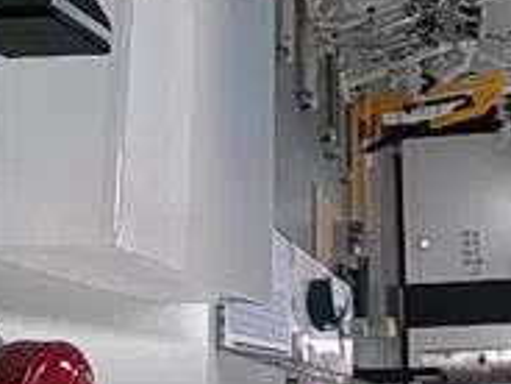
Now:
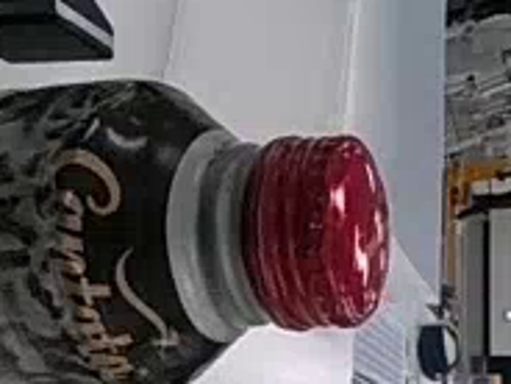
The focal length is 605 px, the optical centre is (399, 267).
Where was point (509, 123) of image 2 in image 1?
[411, 57]
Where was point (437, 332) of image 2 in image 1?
[326, 286]
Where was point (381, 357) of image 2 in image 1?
[263, 320]
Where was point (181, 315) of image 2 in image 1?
out of view
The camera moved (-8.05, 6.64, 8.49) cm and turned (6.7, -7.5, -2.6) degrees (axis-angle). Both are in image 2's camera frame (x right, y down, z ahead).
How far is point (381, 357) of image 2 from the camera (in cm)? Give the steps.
Match in image 1: (263, 320)
Lens distortion: small
Corrected for the turn = (263, 320) rotated by (-6.7, 7.5, 2.6) degrees = (339, 386)
Disparity in x = 339 − 381 = -42 px
Pixels from centre = 339 − 399 = -60 px
Depth = (focal length × move right − pixels from centre × move ahead) / disparity = (605 × (-8.05) − (-60) × 8.49) / (-42) = (-4870.25 − (-509.4)) / (-42) = -4360.85 / (-42) = 103.8 cm
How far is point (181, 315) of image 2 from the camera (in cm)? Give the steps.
Match in image 1: out of view, so can't triangulate
Depth ≈ 10.9 cm
